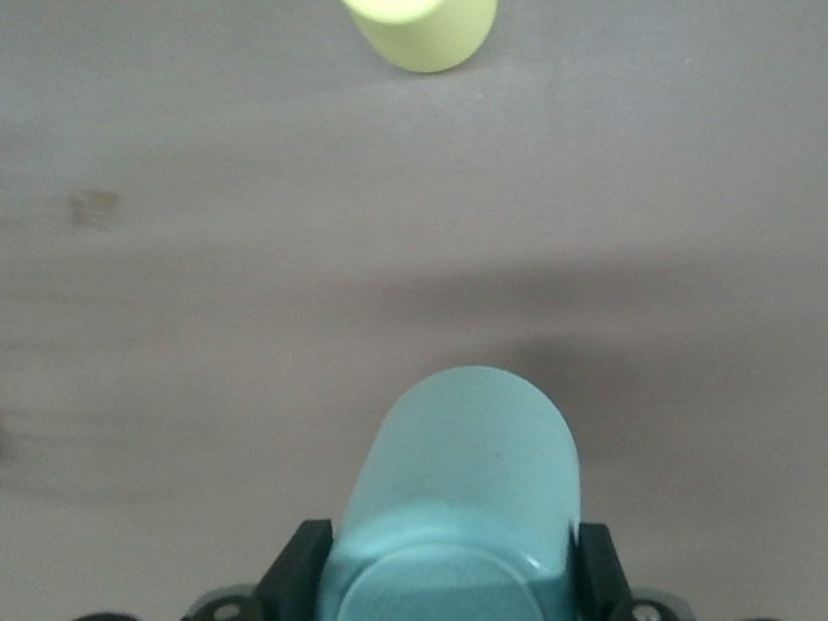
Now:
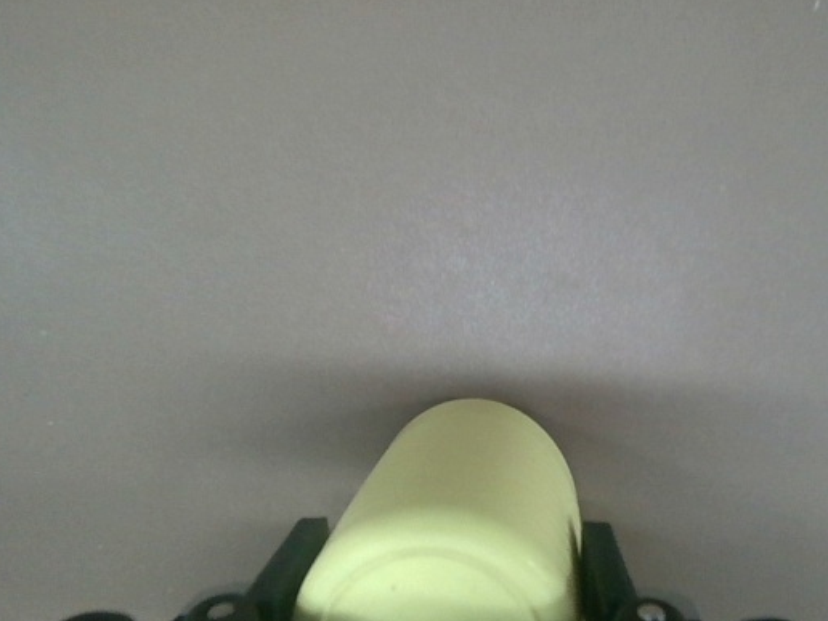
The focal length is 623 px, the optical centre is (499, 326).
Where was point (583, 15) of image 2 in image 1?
out of view
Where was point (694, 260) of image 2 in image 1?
out of view
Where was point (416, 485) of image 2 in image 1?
moved
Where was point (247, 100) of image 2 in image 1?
out of view
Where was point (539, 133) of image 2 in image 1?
out of view
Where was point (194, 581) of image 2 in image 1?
[278, 72]
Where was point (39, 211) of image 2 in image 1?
out of view
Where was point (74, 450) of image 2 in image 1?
[181, 10]
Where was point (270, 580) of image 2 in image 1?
on the gripper
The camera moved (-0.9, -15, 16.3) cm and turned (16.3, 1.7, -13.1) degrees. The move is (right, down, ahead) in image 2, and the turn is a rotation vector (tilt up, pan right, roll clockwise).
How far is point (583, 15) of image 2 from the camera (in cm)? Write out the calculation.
Same point in image 1: out of view, so can't triangulate
Depth by eye ≈ 20.3 cm
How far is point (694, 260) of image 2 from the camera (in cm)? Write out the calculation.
Same point in image 1: out of view, so can't triangulate
Depth by eye ≈ 19.9 cm
